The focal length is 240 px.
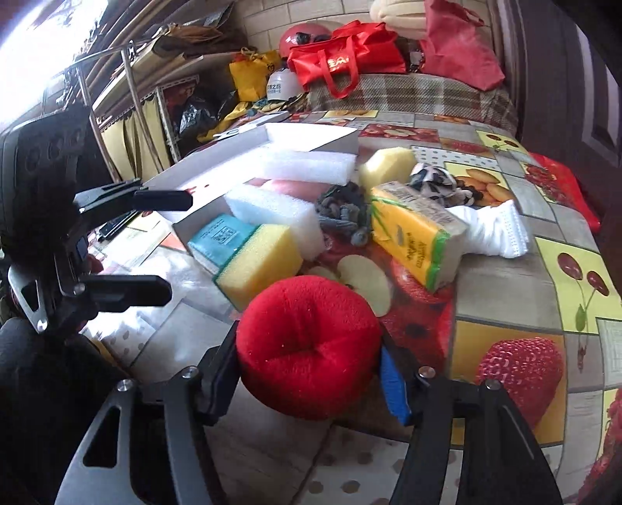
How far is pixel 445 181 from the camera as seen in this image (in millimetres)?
172

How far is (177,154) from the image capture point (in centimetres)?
105.5

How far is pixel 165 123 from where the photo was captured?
922 millimetres

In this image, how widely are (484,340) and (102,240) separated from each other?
1.808 feet

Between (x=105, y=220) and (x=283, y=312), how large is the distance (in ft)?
0.527

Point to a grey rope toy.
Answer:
(342, 218)

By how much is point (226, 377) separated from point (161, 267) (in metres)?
0.202

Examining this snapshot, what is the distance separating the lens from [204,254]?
0.189m

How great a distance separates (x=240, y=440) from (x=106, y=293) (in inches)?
4.15

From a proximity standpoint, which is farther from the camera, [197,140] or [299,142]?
[197,140]

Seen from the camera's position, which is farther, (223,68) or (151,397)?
(223,68)

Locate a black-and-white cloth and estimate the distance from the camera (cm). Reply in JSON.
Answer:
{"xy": [435, 179], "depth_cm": 16.9}

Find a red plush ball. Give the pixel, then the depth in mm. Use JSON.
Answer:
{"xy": [307, 346], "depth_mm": 95}

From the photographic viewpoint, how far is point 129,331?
171 millimetres

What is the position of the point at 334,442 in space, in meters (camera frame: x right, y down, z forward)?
(0.013, 0.094, 0.099)

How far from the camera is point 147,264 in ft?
0.787

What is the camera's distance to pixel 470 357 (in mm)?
115

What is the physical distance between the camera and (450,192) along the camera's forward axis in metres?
0.180

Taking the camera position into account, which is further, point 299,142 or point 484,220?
point 299,142

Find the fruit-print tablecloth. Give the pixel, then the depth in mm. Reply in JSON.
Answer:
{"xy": [505, 334], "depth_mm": 116}

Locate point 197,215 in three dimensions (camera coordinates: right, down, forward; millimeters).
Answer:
(-109, -47, 216)
